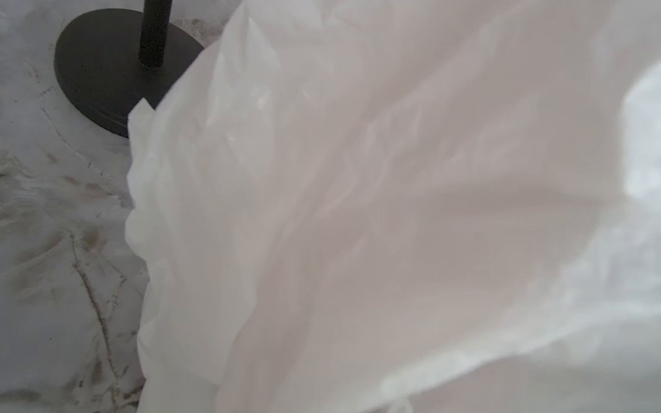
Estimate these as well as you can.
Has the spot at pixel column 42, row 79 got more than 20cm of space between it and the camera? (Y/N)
Y.

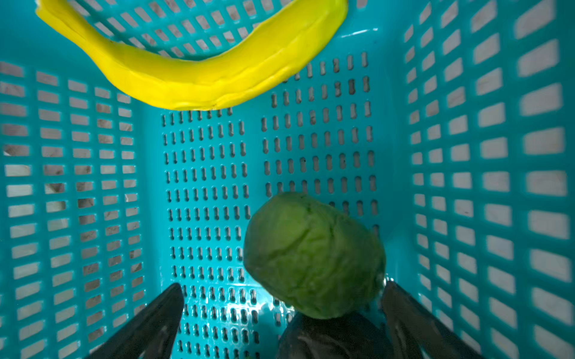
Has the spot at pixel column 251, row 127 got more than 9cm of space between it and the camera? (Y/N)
Y.

